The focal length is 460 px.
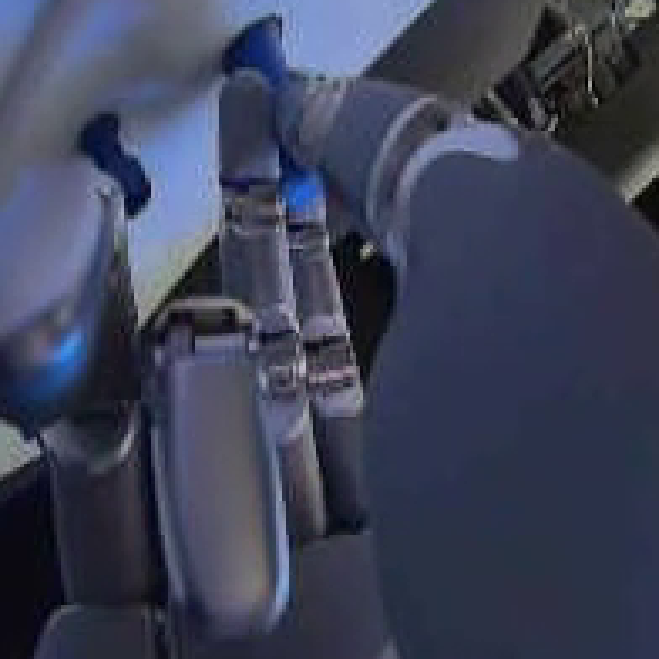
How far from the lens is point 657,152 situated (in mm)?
1122

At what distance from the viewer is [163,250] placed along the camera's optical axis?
21.5 cm

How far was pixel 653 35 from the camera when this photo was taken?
1.035 m

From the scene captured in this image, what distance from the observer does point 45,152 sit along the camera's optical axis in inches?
3.95

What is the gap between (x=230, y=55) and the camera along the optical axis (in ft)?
0.400

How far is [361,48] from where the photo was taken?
191 millimetres

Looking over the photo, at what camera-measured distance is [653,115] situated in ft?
3.604

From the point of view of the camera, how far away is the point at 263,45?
0.117 m

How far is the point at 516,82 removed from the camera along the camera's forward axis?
1.989ft

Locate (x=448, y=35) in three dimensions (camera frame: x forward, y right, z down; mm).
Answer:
(267, 77, -157)
